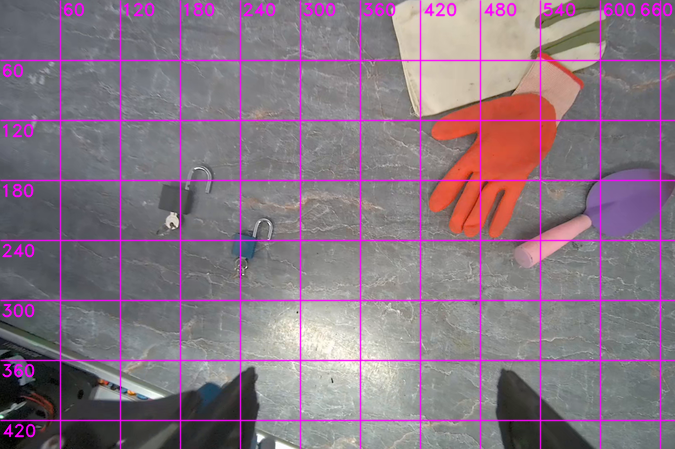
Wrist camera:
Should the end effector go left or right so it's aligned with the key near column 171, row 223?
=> Left.
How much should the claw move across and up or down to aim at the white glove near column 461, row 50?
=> Right: 10.7 cm / up: 11.2 cm.
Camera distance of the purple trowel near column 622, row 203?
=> 34.4 cm.
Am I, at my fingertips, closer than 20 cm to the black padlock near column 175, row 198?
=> Nope.
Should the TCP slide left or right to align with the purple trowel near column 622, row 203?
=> Right.
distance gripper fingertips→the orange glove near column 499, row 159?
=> 30.3 cm.
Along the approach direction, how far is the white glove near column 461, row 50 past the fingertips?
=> 33.1 cm.
